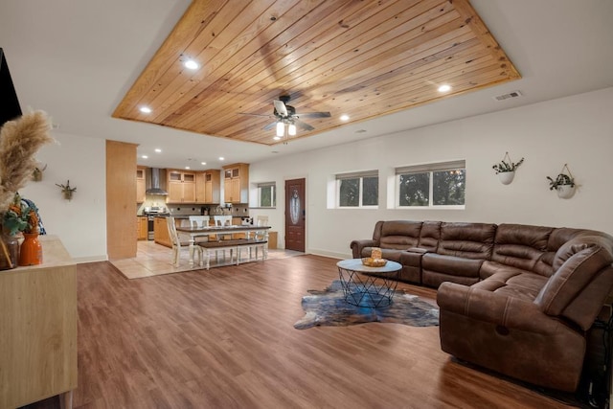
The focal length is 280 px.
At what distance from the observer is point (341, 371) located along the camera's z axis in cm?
206

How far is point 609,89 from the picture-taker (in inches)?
133

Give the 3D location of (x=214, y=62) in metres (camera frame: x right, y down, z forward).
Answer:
(-0.92, -1.42, 2.76)

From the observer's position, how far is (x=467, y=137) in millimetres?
4551

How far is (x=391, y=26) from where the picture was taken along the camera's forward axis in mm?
2230

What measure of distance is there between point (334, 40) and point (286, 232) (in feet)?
19.8

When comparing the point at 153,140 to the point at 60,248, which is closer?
the point at 60,248

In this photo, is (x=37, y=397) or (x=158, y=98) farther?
(x=158, y=98)

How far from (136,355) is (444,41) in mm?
3746

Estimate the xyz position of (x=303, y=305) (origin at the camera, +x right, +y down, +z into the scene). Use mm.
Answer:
(-41, 1242, 3418)

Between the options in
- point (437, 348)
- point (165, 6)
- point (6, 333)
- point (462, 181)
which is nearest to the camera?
point (6, 333)

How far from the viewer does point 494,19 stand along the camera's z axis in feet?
7.08

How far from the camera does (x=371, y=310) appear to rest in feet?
10.6

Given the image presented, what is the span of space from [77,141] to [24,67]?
341 cm

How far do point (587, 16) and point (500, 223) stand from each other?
2.87 m

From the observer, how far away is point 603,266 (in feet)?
5.71

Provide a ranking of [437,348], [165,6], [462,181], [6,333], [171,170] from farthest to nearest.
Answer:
[171,170]
[462,181]
[437,348]
[165,6]
[6,333]

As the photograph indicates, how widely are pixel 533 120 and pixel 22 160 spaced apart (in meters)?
5.40

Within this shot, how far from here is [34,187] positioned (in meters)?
5.34

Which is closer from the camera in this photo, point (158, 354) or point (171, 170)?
point (158, 354)

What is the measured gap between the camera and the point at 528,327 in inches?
73.5

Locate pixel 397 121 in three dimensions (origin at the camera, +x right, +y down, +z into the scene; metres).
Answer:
(1.57, -1.43, 4.74)

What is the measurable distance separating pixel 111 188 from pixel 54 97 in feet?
9.48
